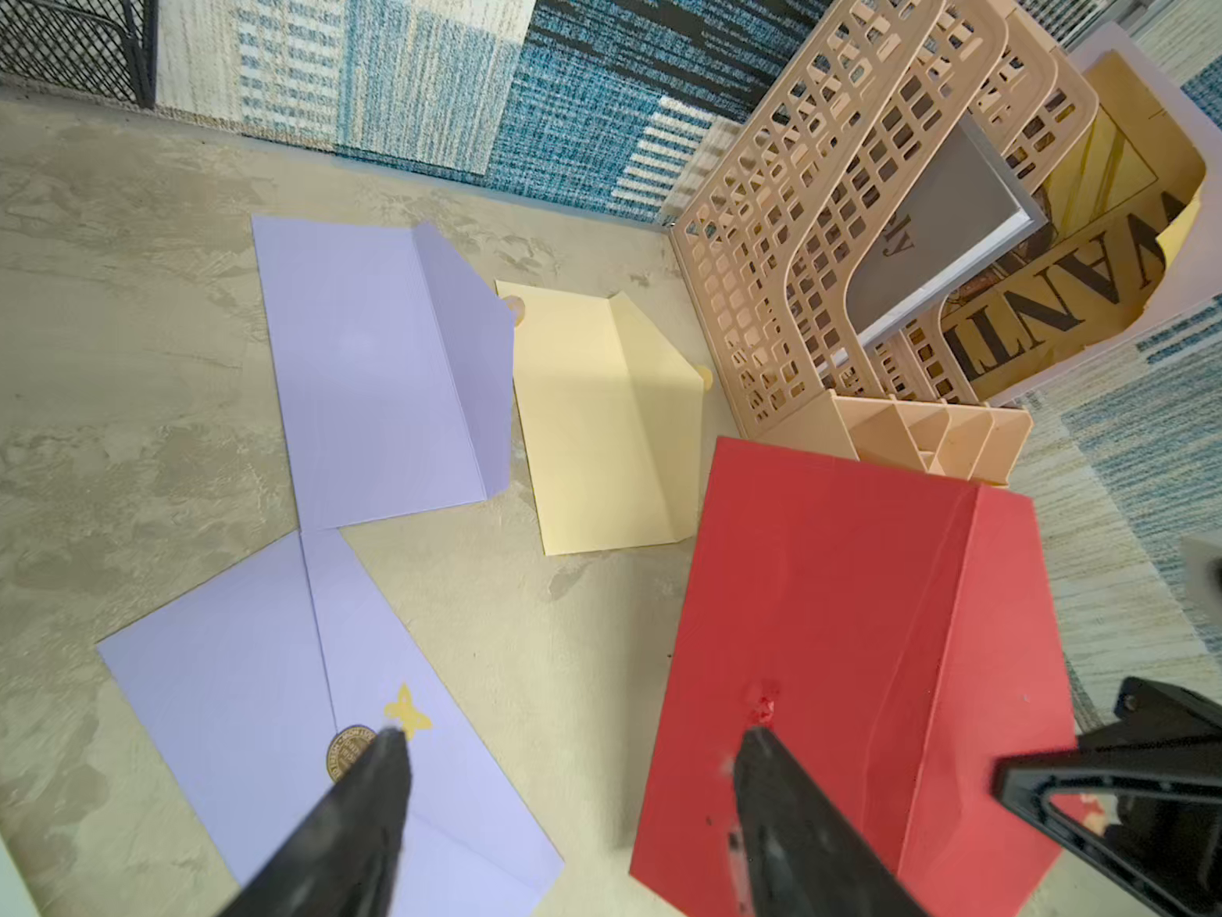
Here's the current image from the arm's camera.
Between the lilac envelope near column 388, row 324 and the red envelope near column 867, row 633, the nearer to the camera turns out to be the red envelope.
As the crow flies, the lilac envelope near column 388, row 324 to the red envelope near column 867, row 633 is 333 millimetres.
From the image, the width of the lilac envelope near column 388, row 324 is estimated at 148 millimetres.
